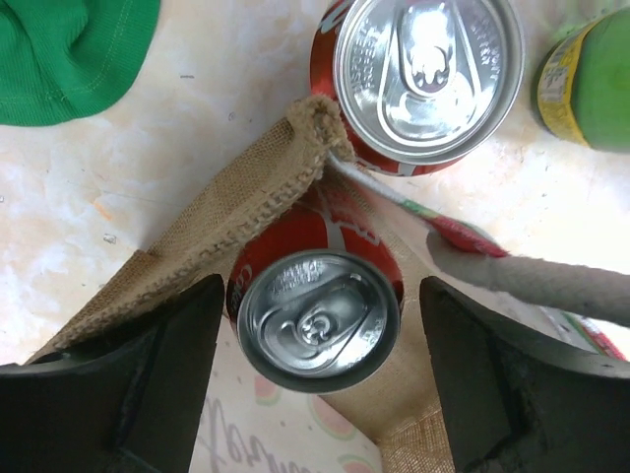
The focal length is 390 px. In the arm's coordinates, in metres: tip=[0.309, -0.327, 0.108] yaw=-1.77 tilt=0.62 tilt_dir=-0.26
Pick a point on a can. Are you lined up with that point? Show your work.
Can: pixel (423, 74)
Spot straight below the gripper: (322, 286)
Offset right in the image ≈ 0.027 m
Offset up in the image ≈ 0.073 m
Image right, in the arm's axes = (cos(yaw), sin(yaw)) = (cos(-1.77), sin(-1.77)) = (-0.198, -0.980)
Image up, in the arm's axes = (-sin(yaw), cos(yaw)) = (0.980, -0.198)
Move = offset right * image right + offset up * image up = 0.027 * (-0.198, -0.980) + 0.073 * (0.980, -0.198) = (0.066, -0.041) m
Goal = tip + move = (0.309, -0.327) + (0.066, -0.041) = (0.375, -0.368) m
Distance to move = sqrt(0.066^2 + (-0.041)^2) = 0.078 m
Lined up (within 0.02 m)? 0.078 >= 0.02, so no
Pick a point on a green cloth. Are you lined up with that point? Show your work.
Green cloth: pixel (73, 54)
Spot straight below the gripper: (322, 286)
Offset right in the image ≈ -0.118 m
Offset up in the image ≈ 0.096 m
Image right, in the arm's axes = (cos(yaw), sin(yaw)) = (cos(-1.77), sin(-1.77)) = (-0.198, -0.980)
Image up, in the arm's axes = (-sin(yaw), cos(yaw)) = (0.980, -0.198)
Move = offset right * image right + offset up * image up = -0.118 * (-0.198, -0.980) + 0.096 * (0.980, -0.198) = (0.117, 0.097) m
Goal = tip + move = (0.309, -0.327) + (0.117, 0.097) = (0.426, -0.230) m
Distance to move = sqrt(0.117^2 + 0.097^2) = 0.152 m
Lined up (within 0.02 m)? 0.152 >= 0.02, so no
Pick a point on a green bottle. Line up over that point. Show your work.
Green bottle: pixel (583, 88)
Spot straight below the gripper: (322, 286)
Offset right in the image ≈ 0.123 m
Offset up in the image ≈ 0.079 m
Image right, in the arm's axes = (cos(yaw), sin(yaw)) = (cos(-1.77), sin(-1.77)) = (-0.198, -0.980)
Image up, in the arm's axes = (-sin(yaw), cos(yaw)) = (0.980, -0.198)
Move = offset right * image right + offset up * image up = 0.123 * (-0.198, -0.980) + 0.079 * (0.980, -0.198) = (0.053, -0.136) m
Goal = tip + move = (0.309, -0.327) + (0.053, -0.136) = (0.362, -0.463) m
Distance to move = sqrt(0.053^2 + (-0.136)^2) = 0.146 m
Lined up before moving (within 0.02 m)? 0.146 >= 0.02, so no
